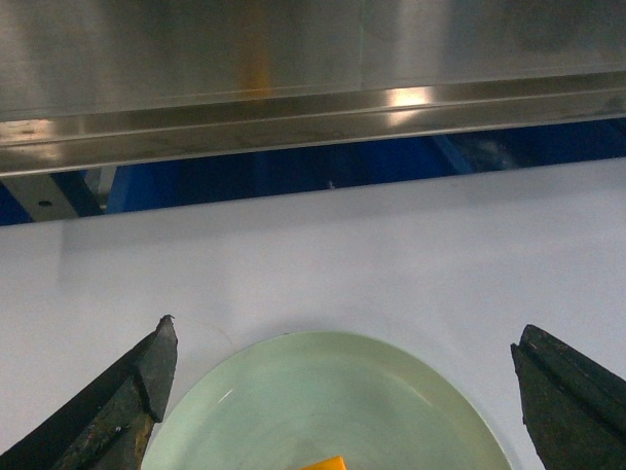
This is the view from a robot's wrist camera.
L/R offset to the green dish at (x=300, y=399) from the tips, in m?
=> 0.011 metres left.
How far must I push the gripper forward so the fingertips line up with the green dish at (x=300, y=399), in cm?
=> About 7.6 centimetres.
